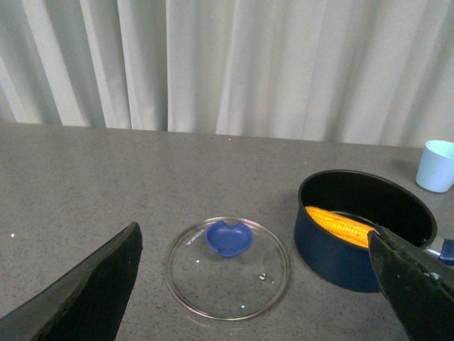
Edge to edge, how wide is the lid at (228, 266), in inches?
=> about 6.5 inches
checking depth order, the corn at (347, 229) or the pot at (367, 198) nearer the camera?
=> the corn
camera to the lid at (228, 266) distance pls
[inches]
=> about 15.1 inches
